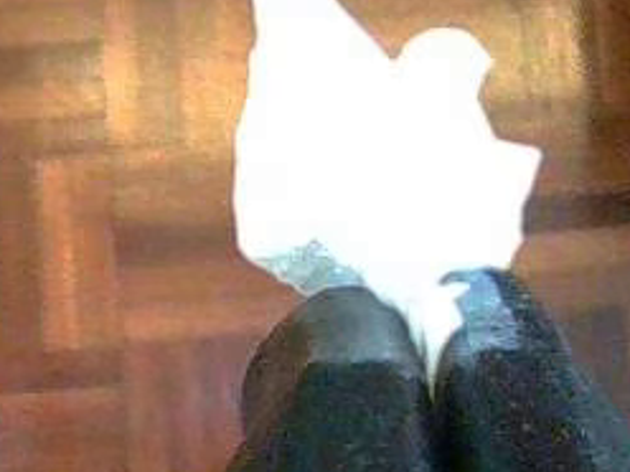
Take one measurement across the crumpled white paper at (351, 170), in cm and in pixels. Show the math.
Actual size ≈ 3.1 cm
Edges: (237, 133), (522, 226)
Size in the image = √((522 − 237)² + (226 − 133)²) = 300 px
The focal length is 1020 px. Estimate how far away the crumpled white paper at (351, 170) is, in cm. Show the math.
Depth = focal length × actual size / size in the image = 1020 × 3.1 / 300 = 10.5 cm
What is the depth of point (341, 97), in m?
0.107
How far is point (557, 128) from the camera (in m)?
0.670
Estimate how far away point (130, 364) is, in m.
0.669
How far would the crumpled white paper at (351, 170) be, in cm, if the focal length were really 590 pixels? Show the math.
Depth = focal length × actual size / size in the image = 590 × 3.1 / 300 = 6.1 cm
